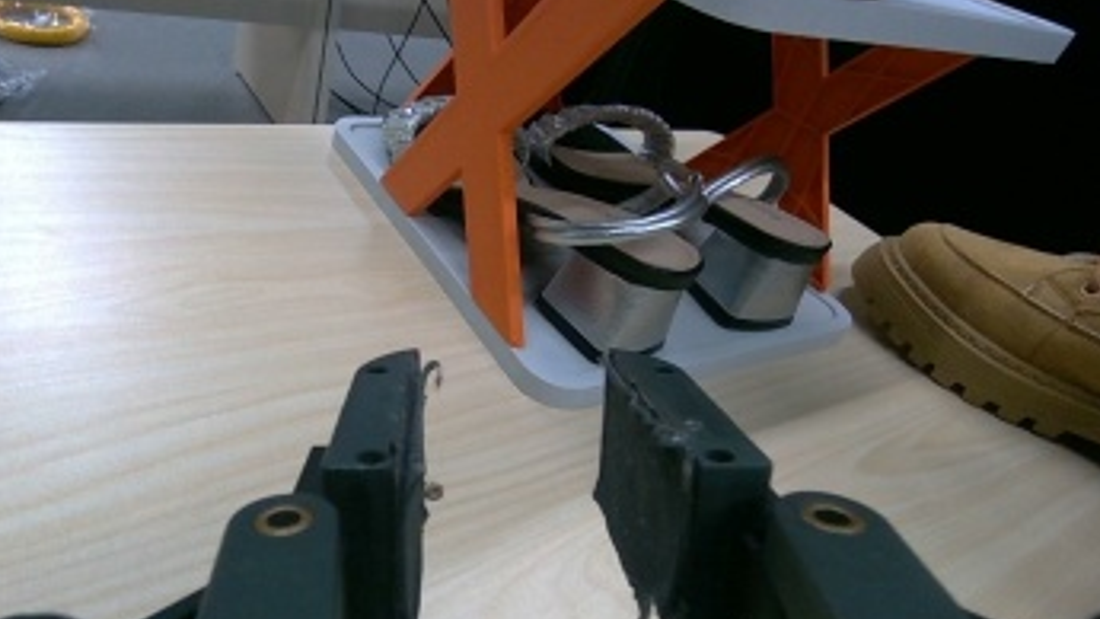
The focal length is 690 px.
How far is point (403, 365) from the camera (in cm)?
10.0
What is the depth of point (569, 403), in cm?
29.6
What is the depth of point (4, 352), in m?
0.25
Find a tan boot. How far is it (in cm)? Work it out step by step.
Location: (1005, 317)
Endpoints: (985, 408), (1015, 248)
Apparent size = sqrt((1015 - 985)^2 + (408 - 248)^2) = 163 px
Physical size: about 9.1 cm
Distance = focal length * physical size / apparent size = 690 * 9.1 / 163 = 38.5 cm
